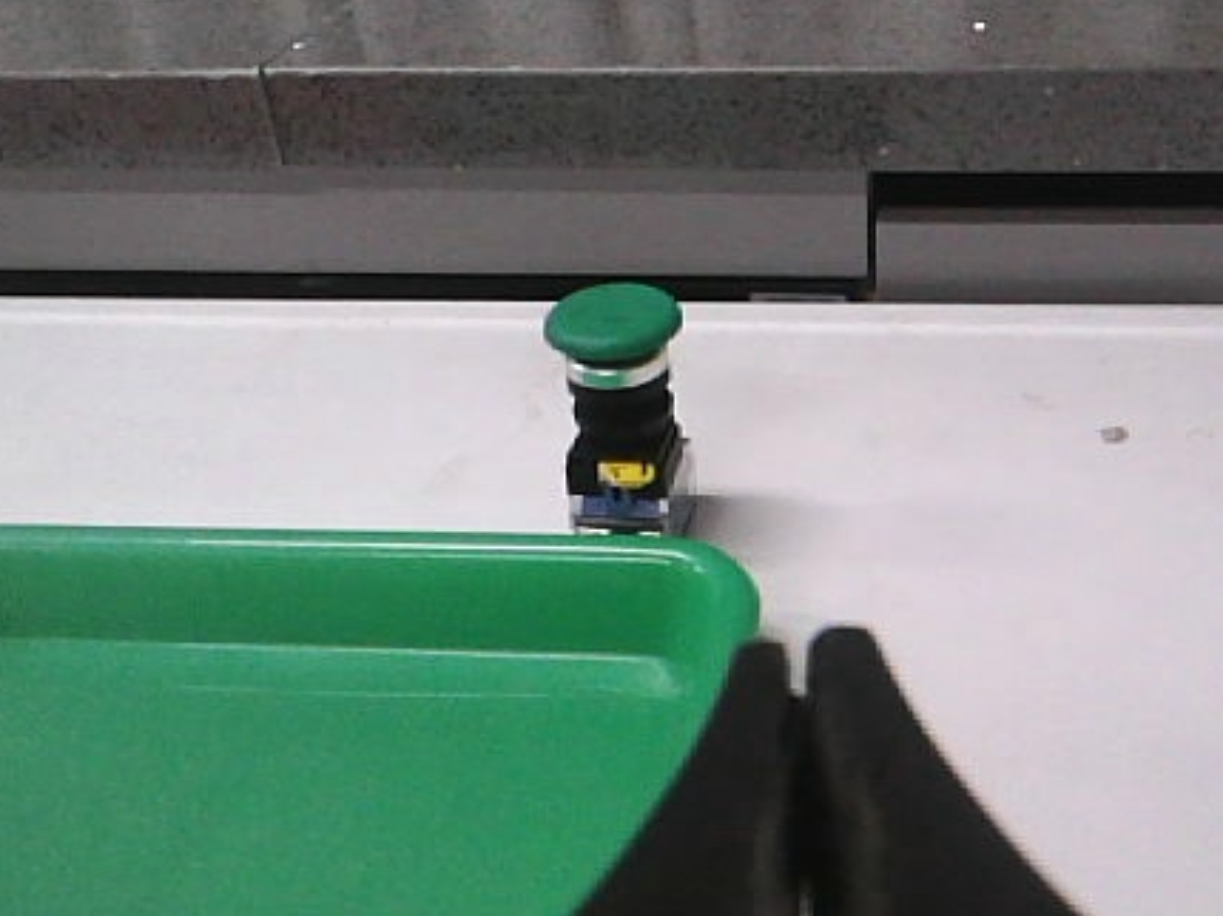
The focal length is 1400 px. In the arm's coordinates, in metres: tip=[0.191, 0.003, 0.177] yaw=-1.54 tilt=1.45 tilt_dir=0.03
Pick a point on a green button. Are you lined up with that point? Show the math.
Green button: pixel (612, 322)
Going straight down, the gripper lands: below the image
Gap right in the image ≈ -0.057 m
Gap up in the image ≈ 0.256 m
Image right, in the arm's axes = (cos(yaw), sin(yaw)) = (cos(-1.54), sin(-1.54)) = (0.031, -1.000)
Image up, in the arm's axes = (-sin(yaw), cos(yaw)) = (1.000, 0.031)
Move = gap right × image right + gap up × image up = -0.057 × (0.031, -1.000) + 0.256 × (1.000, 0.031) = (0.254, 0.065) m
Goal = tip + move = (0.191, 0.003) + (0.254, 0.065) = (0.445, 0.068) m
Length of the move = √(0.254² + 0.065²) = 0.262 m
Lined up (within 0.02 m)? 0.262 ≥ 0.02, so no
